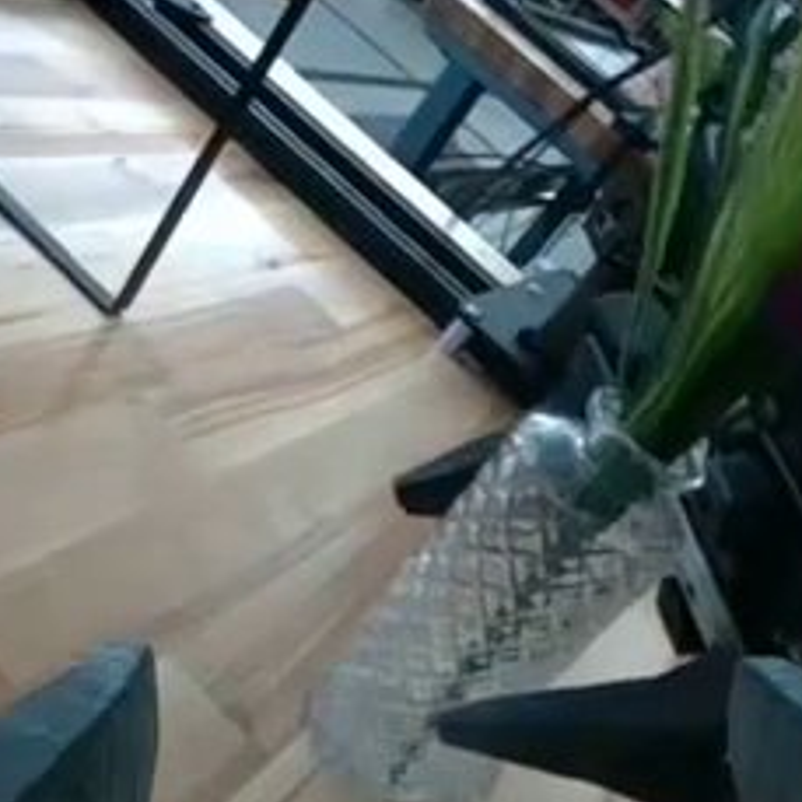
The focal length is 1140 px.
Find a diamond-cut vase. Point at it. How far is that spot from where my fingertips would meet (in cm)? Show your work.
Where the fingertips would meet: pixel (463, 714), depth ≈ 11.0 cm
Diamond-cut vase: pixel (548, 555), depth ≈ 28.9 cm
Forward = object depth − fingertip depth = 28.9 − 11.0 = 17.9 cm
Right of the fingertips ≈ 3.8 cm
Down from the fingertips ≈ -0.9 cm
Total distance = √(forward² + right² + down²) = √(17.9² + 3.8² + (-0.9)²) = 18.3 cm
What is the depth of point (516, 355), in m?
0.629
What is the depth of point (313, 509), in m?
0.443
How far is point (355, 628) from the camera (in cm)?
40.3
